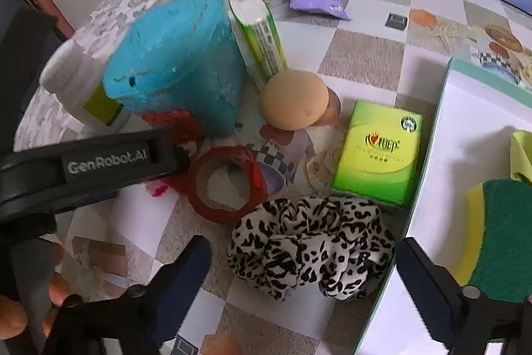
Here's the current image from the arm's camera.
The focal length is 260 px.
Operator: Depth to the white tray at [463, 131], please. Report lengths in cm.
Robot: 16.2 cm
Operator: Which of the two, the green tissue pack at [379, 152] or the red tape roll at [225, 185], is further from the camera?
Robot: the red tape roll
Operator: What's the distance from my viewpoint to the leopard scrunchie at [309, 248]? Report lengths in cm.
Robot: 12.1 cm
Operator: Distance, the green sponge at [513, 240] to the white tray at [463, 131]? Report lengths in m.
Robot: 0.089 m
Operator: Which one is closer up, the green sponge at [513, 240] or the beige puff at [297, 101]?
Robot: the green sponge
